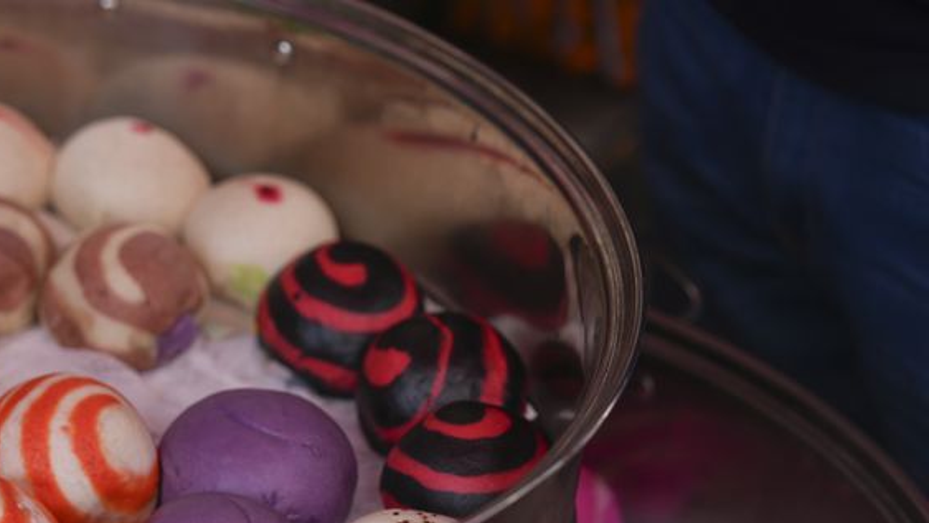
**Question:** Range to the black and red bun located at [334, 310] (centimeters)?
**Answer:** 96.4 cm or so.

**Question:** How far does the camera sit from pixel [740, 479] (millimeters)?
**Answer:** Around 1090 mm.

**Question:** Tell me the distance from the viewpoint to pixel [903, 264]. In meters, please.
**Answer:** Depth: 0.981 m.

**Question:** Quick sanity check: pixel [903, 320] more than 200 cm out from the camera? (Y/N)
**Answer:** N

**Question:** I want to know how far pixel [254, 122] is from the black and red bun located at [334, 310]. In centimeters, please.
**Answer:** They're about 15.2 cm apart.

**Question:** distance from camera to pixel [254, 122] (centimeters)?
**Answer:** Close to 107.6 cm.

